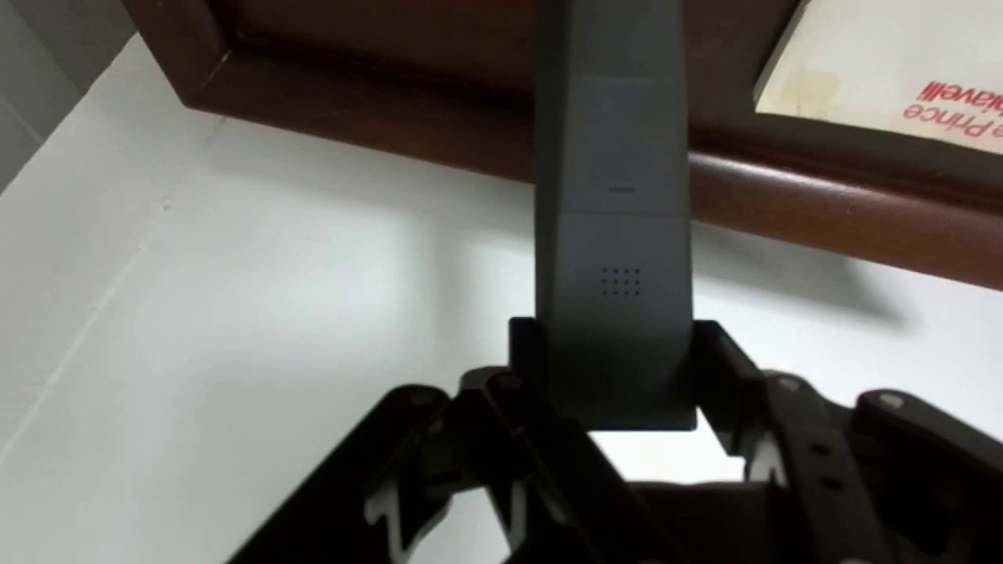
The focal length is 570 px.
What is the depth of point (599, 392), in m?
0.16
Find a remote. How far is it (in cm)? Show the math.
Location: (622, 242)
Opposite edges: (535, 217), (689, 214)
Span in pixels = √((689 - 535)² + (217 - 214)²) = 154 px
Physical span ≈ 4.3 cm
Depth = focal length · physical span / span in pixels = 570 · 4.3 / 154 = 15.9 cm
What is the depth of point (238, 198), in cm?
44.6
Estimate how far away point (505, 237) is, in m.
0.43
